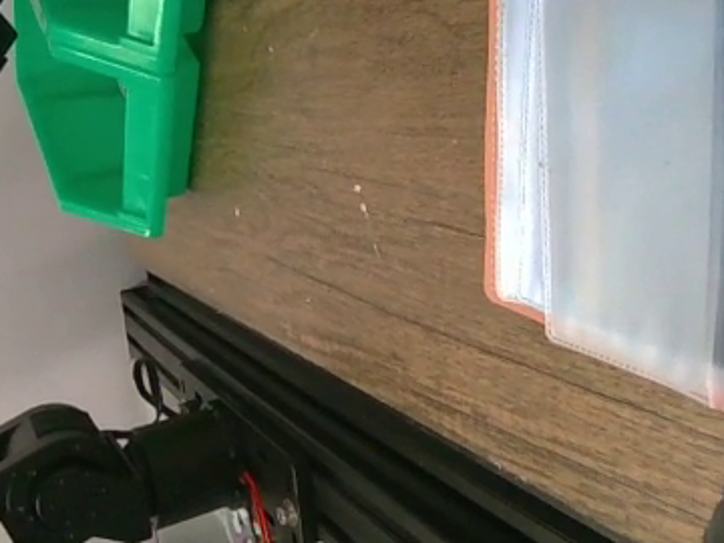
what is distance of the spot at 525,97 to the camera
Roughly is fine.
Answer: 21 centimetres.
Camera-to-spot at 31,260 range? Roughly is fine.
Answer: 71 centimetres.
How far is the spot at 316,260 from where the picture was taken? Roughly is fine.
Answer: 36 centimetres.
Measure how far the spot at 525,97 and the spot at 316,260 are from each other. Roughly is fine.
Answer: 17 centimetres.
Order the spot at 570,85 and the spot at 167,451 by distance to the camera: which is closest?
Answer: The spot at 570,85.
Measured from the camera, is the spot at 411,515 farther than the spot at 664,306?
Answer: Yes.
